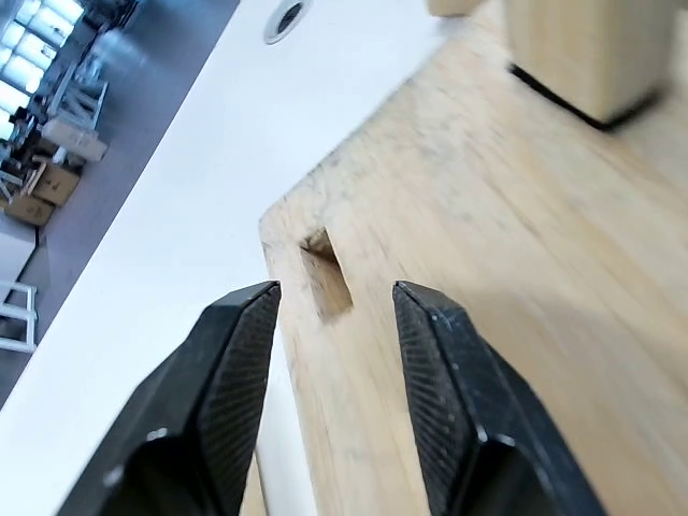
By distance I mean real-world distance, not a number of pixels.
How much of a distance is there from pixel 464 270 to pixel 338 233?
0.183 feet

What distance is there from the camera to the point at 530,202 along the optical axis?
0.337 feet

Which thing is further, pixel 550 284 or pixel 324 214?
pixel 324 214

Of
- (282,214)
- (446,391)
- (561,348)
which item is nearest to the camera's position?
(446,391)

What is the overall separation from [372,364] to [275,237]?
0.260ft

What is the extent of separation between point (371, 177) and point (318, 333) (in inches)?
2.73

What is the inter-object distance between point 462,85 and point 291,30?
249 mm

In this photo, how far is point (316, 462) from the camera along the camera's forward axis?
4.58 inches

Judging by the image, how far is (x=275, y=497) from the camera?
138mm

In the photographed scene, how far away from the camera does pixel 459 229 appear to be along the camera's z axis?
0.11 metres

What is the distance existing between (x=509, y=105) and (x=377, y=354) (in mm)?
99

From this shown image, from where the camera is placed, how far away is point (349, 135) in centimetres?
15.8

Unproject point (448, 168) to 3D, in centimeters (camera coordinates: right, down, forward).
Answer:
(3.9, -3.9, 12.0)

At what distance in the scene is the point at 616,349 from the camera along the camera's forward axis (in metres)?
0.08

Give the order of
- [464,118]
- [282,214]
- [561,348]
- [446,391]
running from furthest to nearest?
[282,214]
[464,118]
[561,348]
[446,391]

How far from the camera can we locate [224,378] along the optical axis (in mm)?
61

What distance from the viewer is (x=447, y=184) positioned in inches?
4.68

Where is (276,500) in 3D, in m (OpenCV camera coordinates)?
(-0.028, 0.095, 0.137)

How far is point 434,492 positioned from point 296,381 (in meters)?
0.07

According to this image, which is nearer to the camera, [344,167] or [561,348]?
[561,348]

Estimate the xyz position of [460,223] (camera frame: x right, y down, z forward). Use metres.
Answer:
(0.040, -0.018, 0.112)

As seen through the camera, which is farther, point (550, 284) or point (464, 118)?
point (464, 118)

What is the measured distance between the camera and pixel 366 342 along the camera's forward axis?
0.12 m
